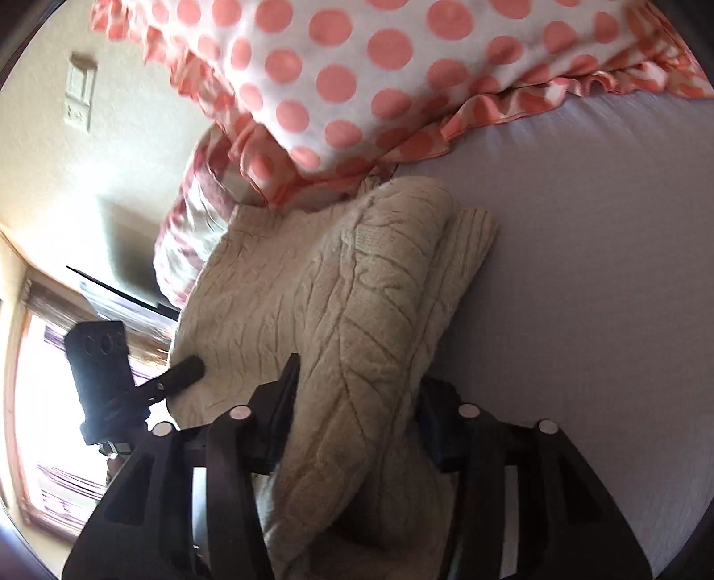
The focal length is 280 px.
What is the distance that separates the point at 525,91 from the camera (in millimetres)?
130

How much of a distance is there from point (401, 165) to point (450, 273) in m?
0.135

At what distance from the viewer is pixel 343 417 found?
0.079 metres

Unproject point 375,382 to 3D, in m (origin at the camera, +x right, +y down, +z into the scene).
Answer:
(0.006, 0.029, 0.085)

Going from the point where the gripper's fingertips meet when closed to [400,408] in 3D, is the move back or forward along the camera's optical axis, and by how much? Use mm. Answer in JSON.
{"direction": "back", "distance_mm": 39}

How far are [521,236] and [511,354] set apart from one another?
0.195 feet

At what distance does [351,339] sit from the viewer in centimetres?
9.1

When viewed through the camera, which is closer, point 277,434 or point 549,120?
point 277,434

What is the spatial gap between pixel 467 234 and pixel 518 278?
0.032 m

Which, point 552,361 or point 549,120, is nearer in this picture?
point 552,361

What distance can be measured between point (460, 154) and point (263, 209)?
18.5cm

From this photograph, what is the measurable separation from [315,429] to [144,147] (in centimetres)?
54.4

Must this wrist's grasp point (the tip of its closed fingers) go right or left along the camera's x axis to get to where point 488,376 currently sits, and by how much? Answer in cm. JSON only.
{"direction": "right", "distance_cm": 5.6}

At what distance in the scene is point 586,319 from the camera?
0.272 ft

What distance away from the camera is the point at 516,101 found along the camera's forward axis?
13.6 centimetres

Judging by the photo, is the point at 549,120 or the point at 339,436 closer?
the point at 339,436

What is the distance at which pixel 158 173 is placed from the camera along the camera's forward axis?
402 mm

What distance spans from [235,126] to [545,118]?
0.275m

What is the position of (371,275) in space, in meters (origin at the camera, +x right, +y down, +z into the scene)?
(0.006, -0.006, 0.100)

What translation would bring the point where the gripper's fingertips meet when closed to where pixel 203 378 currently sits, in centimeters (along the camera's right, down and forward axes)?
(-11.6, 2.9, 4.7)

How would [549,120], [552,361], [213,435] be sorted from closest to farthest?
[213,435] → [552,361] → [549,120]

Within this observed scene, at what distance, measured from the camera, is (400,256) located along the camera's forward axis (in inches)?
3.94

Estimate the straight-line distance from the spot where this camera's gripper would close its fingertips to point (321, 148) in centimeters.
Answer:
16.3

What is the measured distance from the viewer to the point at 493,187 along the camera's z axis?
0.139m

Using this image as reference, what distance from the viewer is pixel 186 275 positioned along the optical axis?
374 millimetres

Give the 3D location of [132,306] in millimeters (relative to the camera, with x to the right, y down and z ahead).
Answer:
(-779, 55, 720)

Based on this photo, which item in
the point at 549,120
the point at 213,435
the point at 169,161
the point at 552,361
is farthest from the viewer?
the point at 169,161
